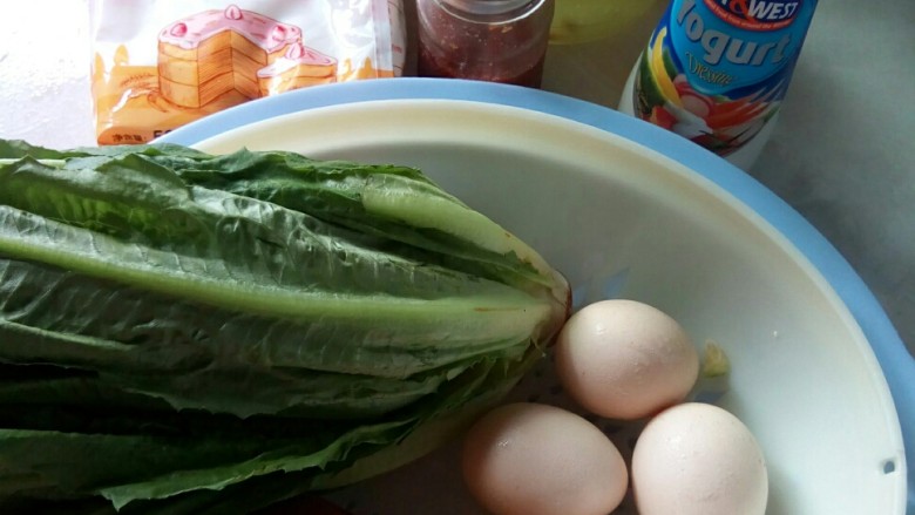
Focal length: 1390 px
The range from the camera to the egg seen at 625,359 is 20.3 inches.
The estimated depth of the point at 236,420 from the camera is 18.7 inches.
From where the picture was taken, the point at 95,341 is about 17.5 inches away.
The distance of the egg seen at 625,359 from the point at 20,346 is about 8.5 inches.
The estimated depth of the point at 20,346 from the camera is 17.4 inches.
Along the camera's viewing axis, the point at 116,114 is 23.0 inches out.
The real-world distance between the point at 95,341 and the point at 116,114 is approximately 6.5 inches.
